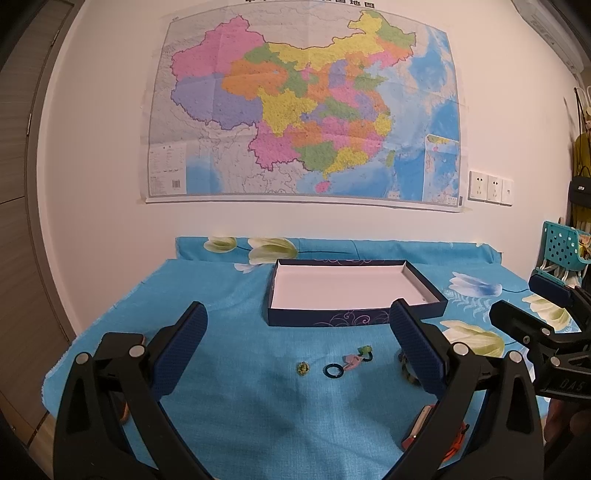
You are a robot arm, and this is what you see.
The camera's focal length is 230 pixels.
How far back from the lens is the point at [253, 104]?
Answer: Around 48.4 centimetres.
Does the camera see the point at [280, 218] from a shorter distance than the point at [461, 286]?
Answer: no
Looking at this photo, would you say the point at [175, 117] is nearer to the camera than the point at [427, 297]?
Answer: no
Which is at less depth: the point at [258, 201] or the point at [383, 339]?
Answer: The point at [383, 339] sits closer.
